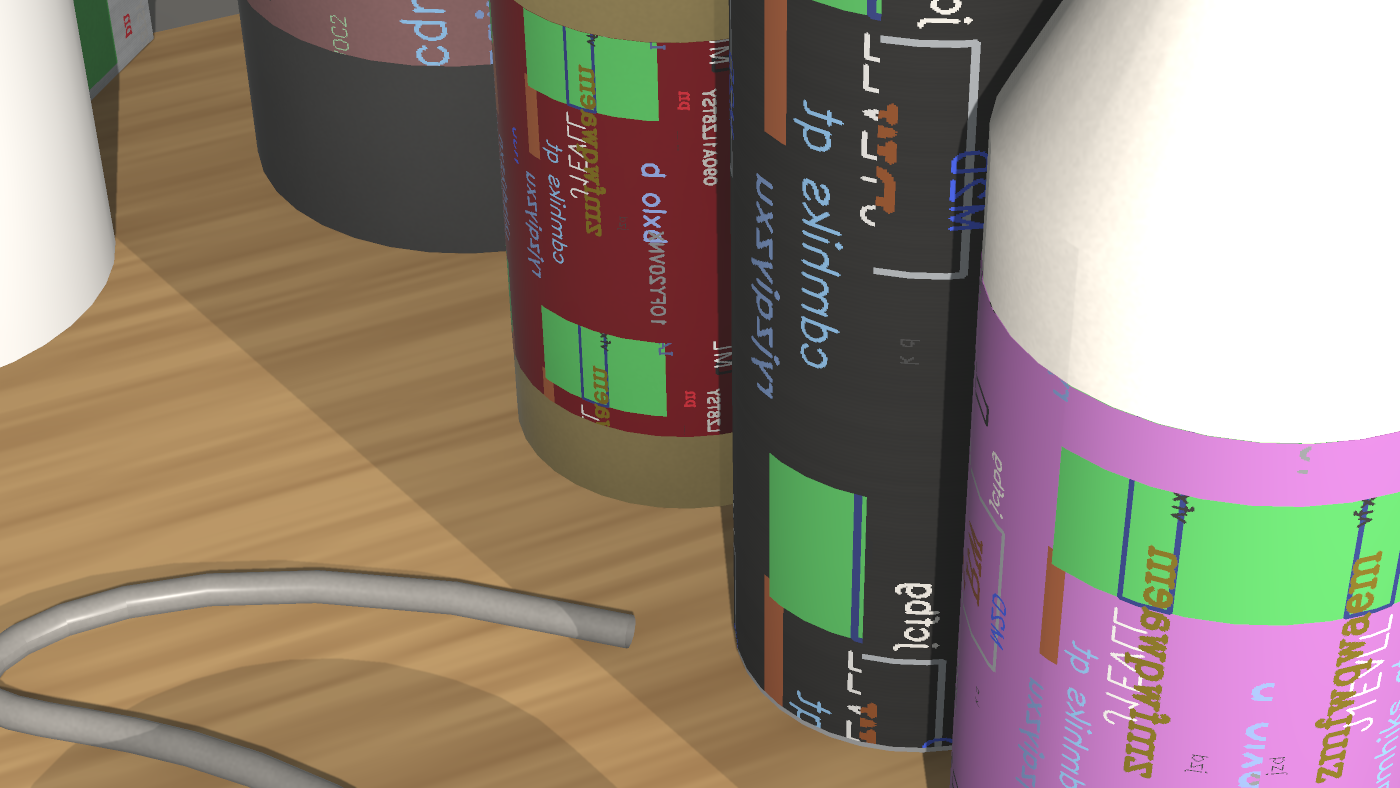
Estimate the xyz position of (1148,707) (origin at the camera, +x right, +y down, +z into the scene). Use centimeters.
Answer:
(5.2, 3.6, 31.6)

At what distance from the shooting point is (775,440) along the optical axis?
37.6 centimetres

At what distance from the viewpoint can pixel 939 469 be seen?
366 mm

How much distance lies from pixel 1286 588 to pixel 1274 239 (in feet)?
0.146

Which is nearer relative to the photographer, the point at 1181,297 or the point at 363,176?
the point at 1181,297

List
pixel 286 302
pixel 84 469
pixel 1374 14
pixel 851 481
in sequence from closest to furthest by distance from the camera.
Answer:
pixel 1374 14 → pixel 851 481 → pixel 84 469 → pixel 286 302

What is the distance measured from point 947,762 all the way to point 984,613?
0.247ft

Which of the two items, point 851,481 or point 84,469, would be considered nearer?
point 851,481

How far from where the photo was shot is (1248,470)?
0.292 m

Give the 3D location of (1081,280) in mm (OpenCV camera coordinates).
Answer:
(40, -12, 289)

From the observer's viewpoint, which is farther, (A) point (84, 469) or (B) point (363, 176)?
(B) point (363, 176)

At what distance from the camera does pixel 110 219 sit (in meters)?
0.507

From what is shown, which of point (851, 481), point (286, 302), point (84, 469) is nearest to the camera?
point (851, 481)

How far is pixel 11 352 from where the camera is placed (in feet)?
1.579

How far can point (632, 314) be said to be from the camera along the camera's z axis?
16.77 inches

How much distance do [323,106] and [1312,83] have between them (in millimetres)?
258

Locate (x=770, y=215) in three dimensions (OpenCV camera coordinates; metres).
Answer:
(0.009, -0.023, 0.354)

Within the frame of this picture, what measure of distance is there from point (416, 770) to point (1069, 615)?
125mm

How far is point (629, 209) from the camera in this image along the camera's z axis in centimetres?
41.4

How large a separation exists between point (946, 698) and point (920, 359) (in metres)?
0.061

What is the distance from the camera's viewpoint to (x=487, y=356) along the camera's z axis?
0.482 metres

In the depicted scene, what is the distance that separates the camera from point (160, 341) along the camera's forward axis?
0.487 metres
